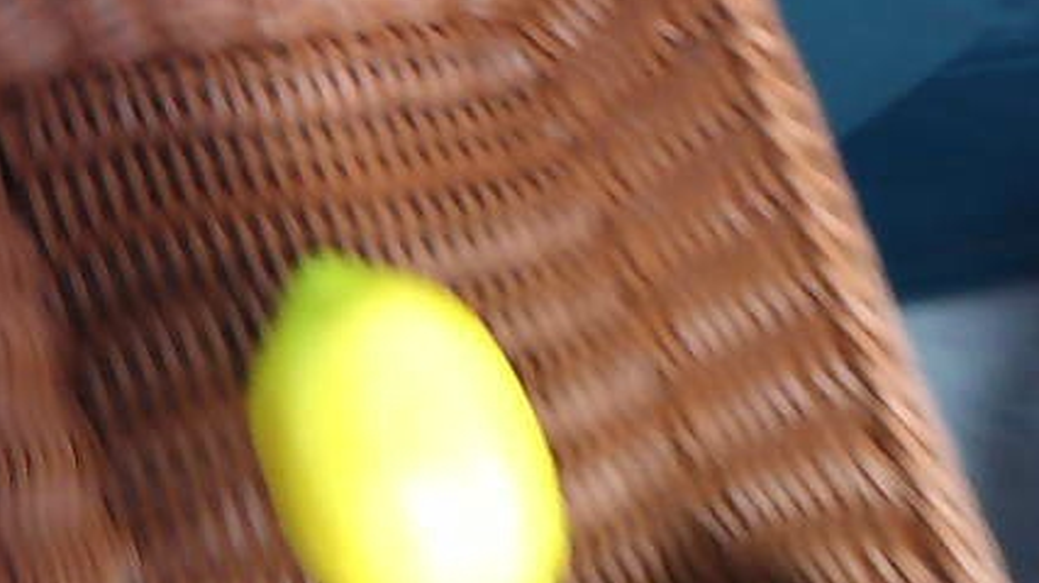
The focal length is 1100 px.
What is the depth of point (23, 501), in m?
0.196
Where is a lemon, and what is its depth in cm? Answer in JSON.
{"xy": [403, 452], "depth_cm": 19.9}
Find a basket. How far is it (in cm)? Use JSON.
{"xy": [93, 69], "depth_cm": 24.7}
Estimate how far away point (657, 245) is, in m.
0.267
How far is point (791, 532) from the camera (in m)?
0.254
